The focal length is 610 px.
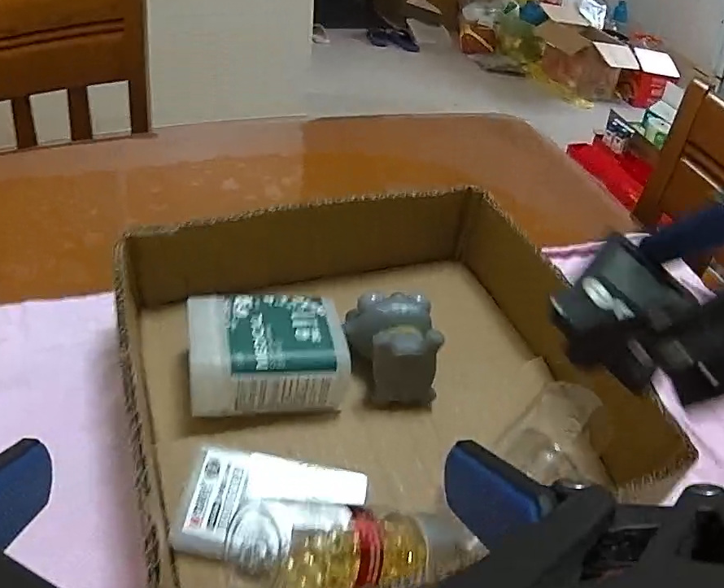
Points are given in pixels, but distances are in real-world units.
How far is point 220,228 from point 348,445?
0.500 feet

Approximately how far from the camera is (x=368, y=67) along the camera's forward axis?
9.653 feet

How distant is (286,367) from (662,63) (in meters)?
3.567

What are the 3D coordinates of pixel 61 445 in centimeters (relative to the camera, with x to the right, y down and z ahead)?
(-16.3, 8.5, 29.8)

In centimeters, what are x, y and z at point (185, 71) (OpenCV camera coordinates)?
(-59.6, -78.3, 195.7)

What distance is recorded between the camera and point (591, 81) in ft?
9.743

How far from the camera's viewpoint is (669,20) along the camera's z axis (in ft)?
12.560

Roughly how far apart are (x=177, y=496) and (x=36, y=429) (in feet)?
0.337

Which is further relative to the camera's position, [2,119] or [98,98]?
[98,98]

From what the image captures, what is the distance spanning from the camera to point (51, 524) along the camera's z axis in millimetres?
262

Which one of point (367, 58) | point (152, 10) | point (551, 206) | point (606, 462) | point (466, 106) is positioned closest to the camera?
point (606, 462)

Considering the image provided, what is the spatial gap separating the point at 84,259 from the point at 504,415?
316 mm

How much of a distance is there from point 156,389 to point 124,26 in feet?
1.955

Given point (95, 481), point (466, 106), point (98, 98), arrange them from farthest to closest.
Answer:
point (466, 106)
point (98, 98)
point (95, 481)

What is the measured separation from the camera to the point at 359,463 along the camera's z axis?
0.305 meters

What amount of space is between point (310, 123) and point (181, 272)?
1.058ft

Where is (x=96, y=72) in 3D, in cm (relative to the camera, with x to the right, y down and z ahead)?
(-34.6, -30.2, 72.0)

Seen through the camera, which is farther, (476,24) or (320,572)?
(476,24)

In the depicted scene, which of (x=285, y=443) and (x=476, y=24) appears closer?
(x=285, y=443)

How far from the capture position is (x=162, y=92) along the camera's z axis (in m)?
1.969

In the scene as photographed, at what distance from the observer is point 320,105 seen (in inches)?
98.70

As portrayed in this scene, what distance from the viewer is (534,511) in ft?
0.342

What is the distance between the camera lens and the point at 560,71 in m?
3.043
